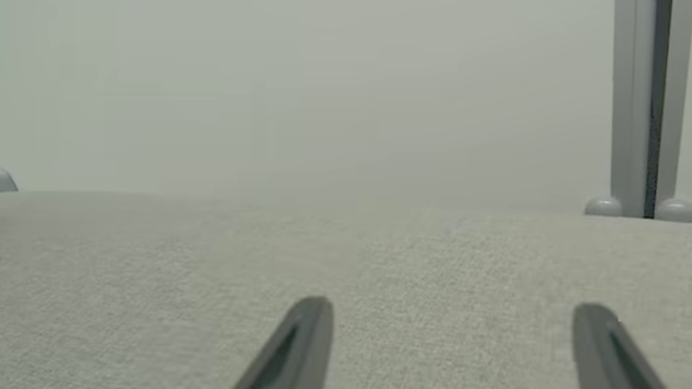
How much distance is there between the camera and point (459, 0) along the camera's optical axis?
595mm

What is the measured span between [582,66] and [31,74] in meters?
0.746

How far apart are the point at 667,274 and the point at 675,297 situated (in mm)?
23

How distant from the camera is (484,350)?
22.5 centimetres

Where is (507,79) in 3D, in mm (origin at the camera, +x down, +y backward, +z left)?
(-112, -598, -157)

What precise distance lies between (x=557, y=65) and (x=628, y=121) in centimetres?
8.6

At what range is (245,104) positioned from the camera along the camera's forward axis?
2.548ft

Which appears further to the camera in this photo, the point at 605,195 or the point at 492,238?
the point at 605,195

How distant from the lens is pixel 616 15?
526mm

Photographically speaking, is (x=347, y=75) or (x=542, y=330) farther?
(x=347, y=75)

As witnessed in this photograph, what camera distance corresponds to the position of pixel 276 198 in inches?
32.12

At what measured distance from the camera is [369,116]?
69.7cm

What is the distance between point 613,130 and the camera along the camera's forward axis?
56.6cm

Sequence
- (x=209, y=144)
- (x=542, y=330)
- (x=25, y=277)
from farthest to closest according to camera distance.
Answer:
(x=209, y=144) → (x=25, y=277) → (x=542, y=330)

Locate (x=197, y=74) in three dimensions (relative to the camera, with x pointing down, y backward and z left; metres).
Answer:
(-0.139, -0.793, 0.170)

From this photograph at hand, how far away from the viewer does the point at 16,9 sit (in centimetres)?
89.9

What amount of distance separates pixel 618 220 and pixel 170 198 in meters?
0.317

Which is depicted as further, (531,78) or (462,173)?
(462,173)

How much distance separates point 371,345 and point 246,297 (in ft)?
0.271

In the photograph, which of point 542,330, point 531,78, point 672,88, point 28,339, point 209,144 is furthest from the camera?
point 209,144

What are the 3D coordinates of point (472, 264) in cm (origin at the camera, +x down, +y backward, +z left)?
(3.4, -29.6, -6.2)

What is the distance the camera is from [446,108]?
2.112ft

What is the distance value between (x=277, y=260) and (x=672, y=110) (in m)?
0.403
